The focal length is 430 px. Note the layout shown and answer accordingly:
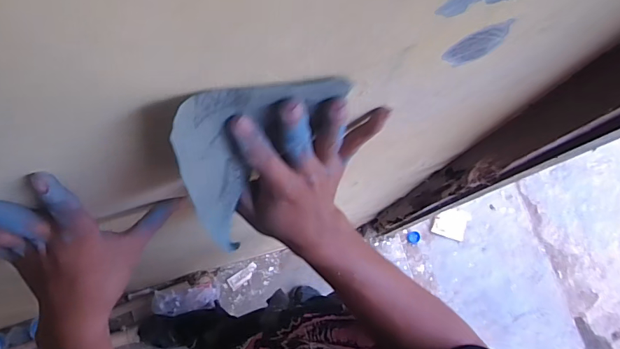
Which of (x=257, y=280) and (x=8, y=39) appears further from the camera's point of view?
(x=257, y=280)

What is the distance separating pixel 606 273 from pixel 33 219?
1.793 m

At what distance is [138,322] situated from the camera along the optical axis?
128.6 cm

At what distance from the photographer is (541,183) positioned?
59.42 inches

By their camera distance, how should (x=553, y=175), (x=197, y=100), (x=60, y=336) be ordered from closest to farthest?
(x=197, y=100)
(x=60, y=336)
(x=553, y=175)

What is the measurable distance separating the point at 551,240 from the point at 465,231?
31.8 centimetres

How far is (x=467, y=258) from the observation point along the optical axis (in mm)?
1431

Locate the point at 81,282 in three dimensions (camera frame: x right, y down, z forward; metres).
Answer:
(-0.163, 0.077, 0.303)

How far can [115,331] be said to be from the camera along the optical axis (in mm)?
1268

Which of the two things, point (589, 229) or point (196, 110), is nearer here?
point (196, 110)

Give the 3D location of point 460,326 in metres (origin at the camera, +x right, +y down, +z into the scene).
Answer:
(0.140, 0.142, 0.406)

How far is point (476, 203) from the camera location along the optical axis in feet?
4.776

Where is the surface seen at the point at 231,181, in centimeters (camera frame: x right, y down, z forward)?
(-5.0, 0.4, 27.1)

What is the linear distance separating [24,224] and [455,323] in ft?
1.194

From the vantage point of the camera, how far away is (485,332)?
50.95 inches

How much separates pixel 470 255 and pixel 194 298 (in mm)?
898

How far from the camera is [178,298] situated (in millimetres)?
1259

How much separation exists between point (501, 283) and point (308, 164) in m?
1.366

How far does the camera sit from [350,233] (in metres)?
0.368

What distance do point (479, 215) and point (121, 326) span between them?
1193 mm

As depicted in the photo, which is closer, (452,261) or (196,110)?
(196,110)

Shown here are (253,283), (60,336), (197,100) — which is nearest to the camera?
(197,100)

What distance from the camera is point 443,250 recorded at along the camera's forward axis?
1.469 meters
